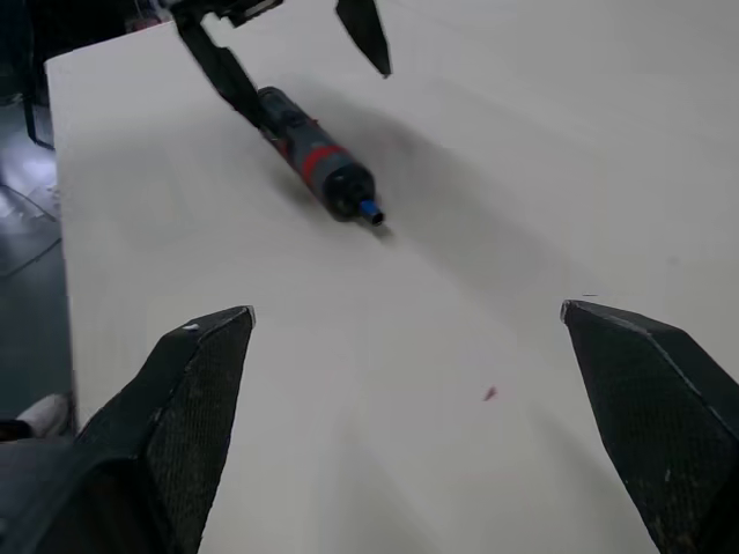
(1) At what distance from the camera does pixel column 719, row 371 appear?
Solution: 6.6 centimeters
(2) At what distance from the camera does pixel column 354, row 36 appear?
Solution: 26.2 centimeters
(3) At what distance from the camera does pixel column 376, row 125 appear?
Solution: 33.1 centimeters
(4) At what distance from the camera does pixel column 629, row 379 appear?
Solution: 7.7 centimeters
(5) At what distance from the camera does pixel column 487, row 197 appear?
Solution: 26.3 centimeters
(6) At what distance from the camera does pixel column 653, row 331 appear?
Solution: 7.4 centimeters
